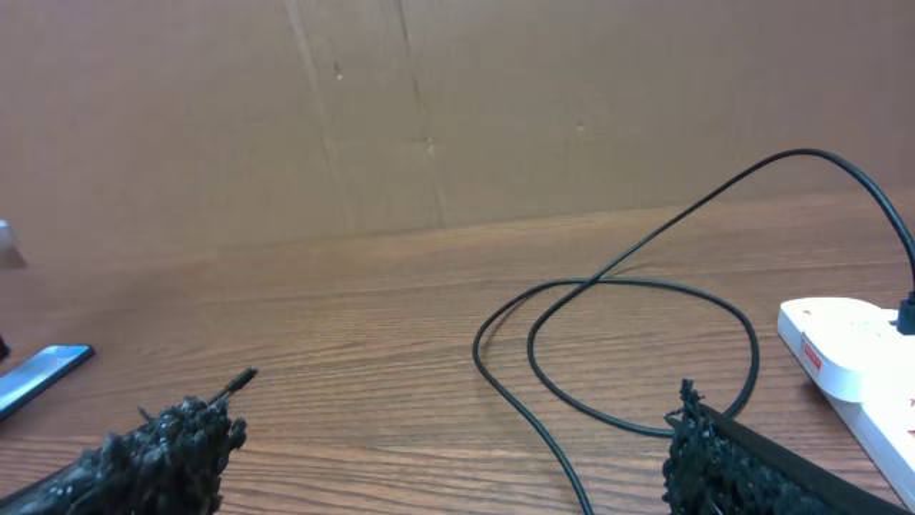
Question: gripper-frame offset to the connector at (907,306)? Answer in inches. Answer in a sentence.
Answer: Move the gripper 9.7in to the right, 2.3in down and 5.7in forward.

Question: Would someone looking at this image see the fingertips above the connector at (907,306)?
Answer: No.

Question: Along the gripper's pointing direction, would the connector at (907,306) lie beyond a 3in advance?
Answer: yes

